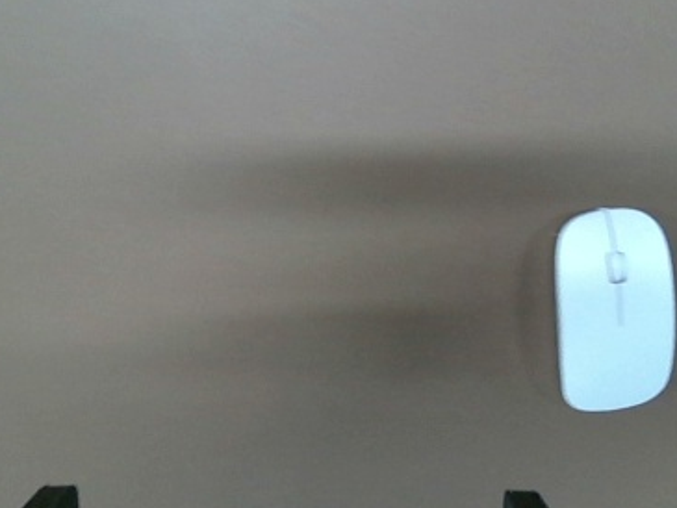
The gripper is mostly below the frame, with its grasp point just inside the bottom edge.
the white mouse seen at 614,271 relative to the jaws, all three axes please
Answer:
5.9 inches to the right; 1.0 inches up; 7.9 inches forward
